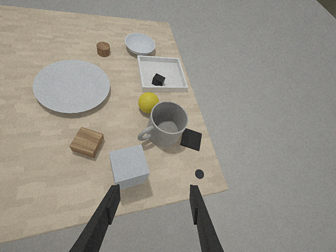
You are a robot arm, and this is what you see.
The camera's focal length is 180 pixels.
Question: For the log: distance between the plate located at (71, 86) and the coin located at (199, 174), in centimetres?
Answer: 40.7 centimetres

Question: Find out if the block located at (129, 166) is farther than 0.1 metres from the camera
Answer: Yes

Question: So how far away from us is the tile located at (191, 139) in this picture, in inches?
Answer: 18.8 inches

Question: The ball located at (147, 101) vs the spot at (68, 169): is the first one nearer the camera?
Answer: No

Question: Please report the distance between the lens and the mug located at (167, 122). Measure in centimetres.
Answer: 48.9 centimetres

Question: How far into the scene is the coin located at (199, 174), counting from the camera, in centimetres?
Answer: 44.0 centimetres

